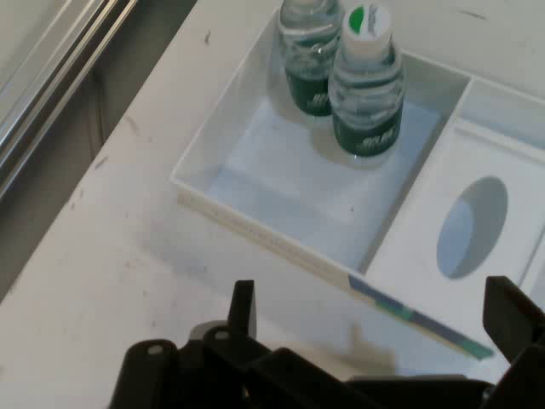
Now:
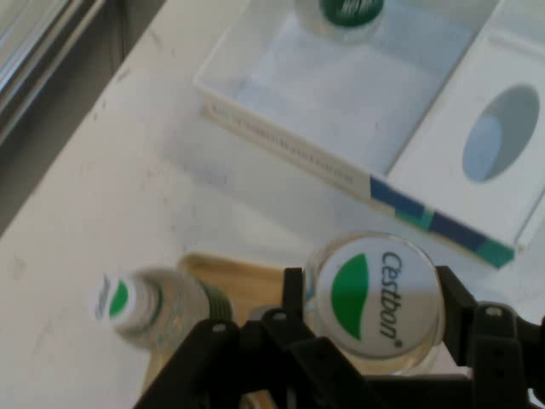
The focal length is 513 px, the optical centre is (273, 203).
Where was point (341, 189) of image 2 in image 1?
[321, 277]
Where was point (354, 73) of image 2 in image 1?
[328, 159]
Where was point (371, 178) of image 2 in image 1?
[350, 276]
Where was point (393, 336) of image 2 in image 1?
out of view
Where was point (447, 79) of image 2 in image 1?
[419, 164]
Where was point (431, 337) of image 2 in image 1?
out of view
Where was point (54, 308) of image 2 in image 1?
out of view
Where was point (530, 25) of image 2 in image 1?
[495, 114]
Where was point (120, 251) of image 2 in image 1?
[99, 348]
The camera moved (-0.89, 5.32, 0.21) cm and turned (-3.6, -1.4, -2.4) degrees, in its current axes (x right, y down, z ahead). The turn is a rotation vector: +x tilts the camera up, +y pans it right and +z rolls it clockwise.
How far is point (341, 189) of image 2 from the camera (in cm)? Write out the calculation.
In image 1: (321, 277)
Lens distortion: small
Corrected for the turn = (321, 277) rotated by (3.6, 1.4, 2.4) degrees = (331, 247)
Shift in y = 247 - 189 = 58 px
Pixels from centre = 247 - 203 = 44 px
Depth = (focal length × move down - pixels from centre × move ahead) / shift = (513 × 5.32 - 44 × 0.21) / 58 = (2729.16 - 9.24) / 58 = 2719.92 / 58 = 46.9 cm
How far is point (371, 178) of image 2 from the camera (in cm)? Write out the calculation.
In image 1: (350, 276)
Lens distortion: small
Corrected for the turn = (350, 276) rotated by (3.6, 1.4, 2.4) degrees = (360, 247)
Shift in y = 247 - 178 = 69 px
Pixels from centre = 247 - 203 = 44 px
Depth = (focal length × move down - pixels from centre × move ahead) / shift = (513 × 5.32 - 44 × 0.21) / 69 = (2729.16 - 9.24) / 69 = 2719.92 / 69 = 39.4 cm
